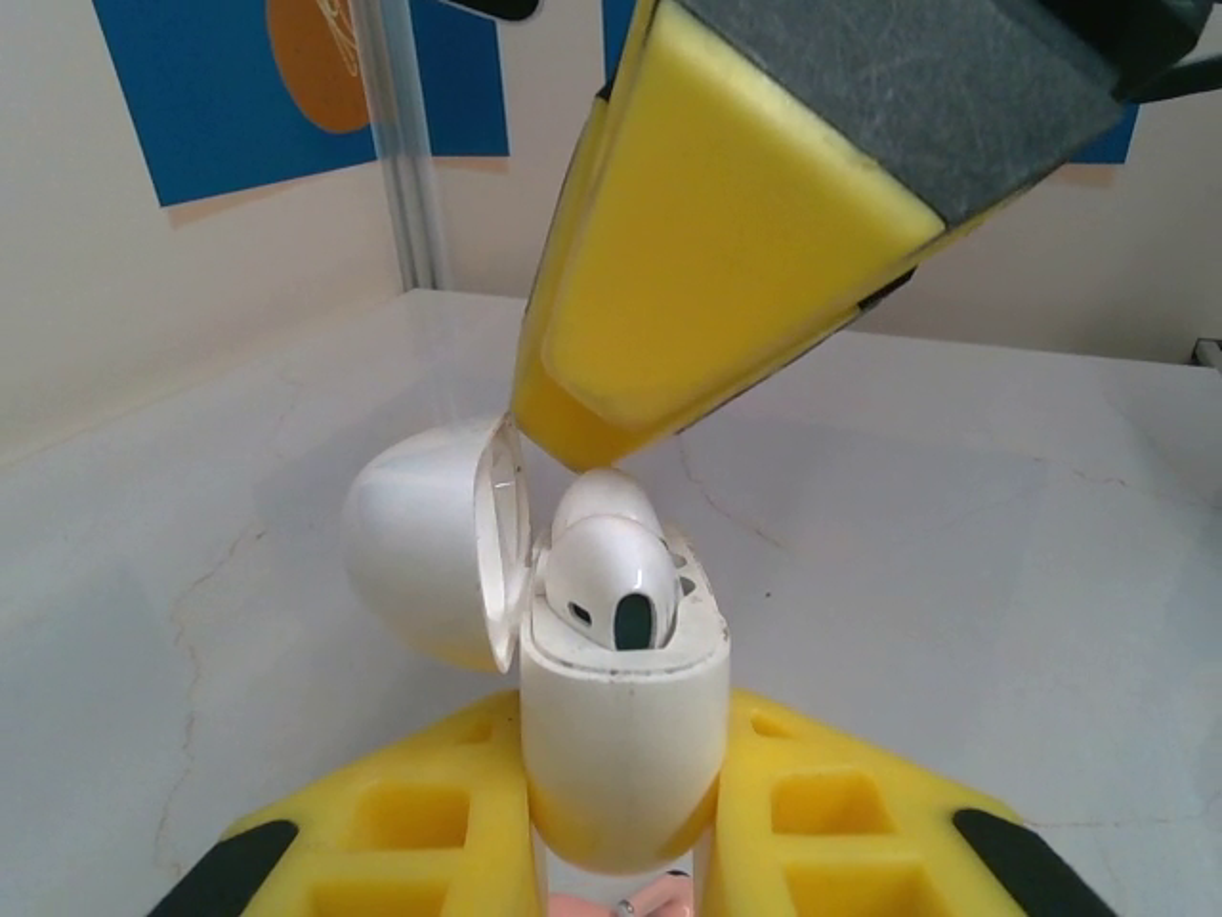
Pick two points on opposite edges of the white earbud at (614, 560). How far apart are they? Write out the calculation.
Physical size ≈ 1.3 cm
Opposite edges: (550, 540), (680, 582)
Apparent size = √((680 - 550)² + (582 - 540)²) = 137 px
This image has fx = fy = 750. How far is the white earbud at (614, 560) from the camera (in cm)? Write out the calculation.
Depth = focal length · physical size / apparent size = 750 · 1.3 / 137 = 7.1 cm
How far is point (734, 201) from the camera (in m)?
0.073
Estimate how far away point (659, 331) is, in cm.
7.9
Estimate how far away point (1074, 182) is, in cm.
55.9
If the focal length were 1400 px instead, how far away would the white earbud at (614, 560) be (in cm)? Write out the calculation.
Depth = focal length · physical size / apparent size = 1400 · 1.3 / 137 = 13.3 cm
